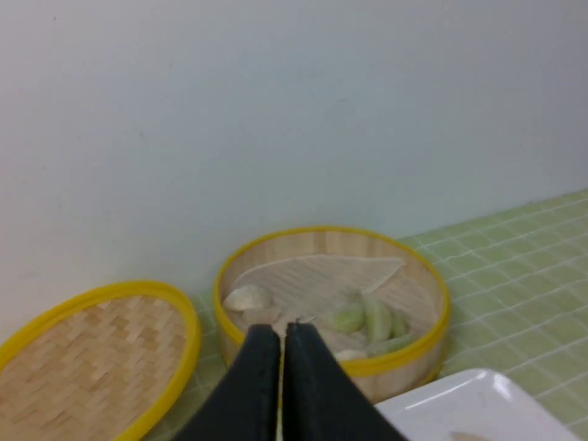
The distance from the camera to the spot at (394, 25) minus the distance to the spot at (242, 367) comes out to 56.9 centimeters.
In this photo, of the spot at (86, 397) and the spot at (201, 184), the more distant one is the spot at (201, 184).
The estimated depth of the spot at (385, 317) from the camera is 60.0 centimeters.
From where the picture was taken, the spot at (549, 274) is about 75.4 centimeters away.
